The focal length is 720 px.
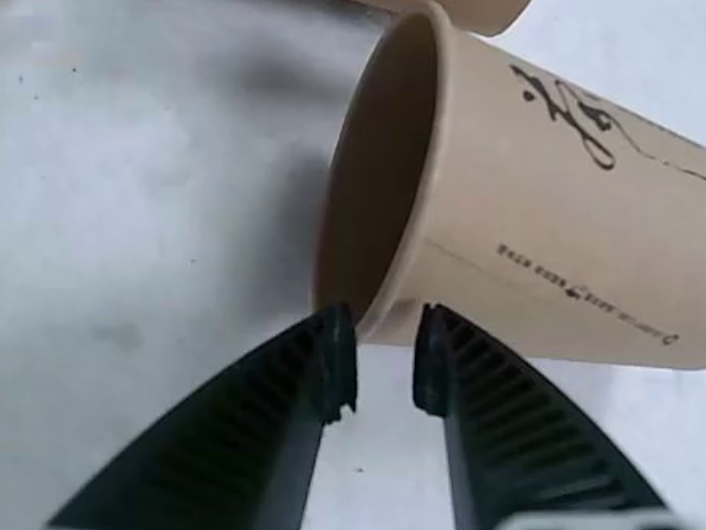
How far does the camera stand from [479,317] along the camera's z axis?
135mm

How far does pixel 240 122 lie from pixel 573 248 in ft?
0.324

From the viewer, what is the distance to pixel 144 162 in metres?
0.182

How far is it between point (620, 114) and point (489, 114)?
34mm

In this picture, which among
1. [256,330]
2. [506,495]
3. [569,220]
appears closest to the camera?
[506,495]

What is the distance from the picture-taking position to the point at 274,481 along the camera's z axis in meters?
0.093

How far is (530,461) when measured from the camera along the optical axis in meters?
0.091

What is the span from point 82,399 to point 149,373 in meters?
0.015

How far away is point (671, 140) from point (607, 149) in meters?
0.023

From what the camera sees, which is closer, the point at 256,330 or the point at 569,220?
the point at 569,220

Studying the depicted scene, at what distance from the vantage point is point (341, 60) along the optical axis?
7.85 inches

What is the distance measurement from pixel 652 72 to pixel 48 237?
0.177 metres

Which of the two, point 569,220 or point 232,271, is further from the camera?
point 232,271

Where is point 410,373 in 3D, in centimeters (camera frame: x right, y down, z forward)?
(1.4, 2.7, 18.0)

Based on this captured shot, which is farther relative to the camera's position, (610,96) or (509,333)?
(610,96)

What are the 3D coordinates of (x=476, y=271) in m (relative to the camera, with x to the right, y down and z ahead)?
(0.022, 0.001, 0.125)

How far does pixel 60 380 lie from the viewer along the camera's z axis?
167mm

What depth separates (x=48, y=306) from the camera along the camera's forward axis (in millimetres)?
170

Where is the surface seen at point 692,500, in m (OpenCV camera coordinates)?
(0.087, 0.060, 0.184)

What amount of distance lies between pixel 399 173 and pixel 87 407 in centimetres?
8.8

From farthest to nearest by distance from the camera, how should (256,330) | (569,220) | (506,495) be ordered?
(256,330) > (569,220) > (506,495)

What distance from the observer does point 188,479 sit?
3.62 inches

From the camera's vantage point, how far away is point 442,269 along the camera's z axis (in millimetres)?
124
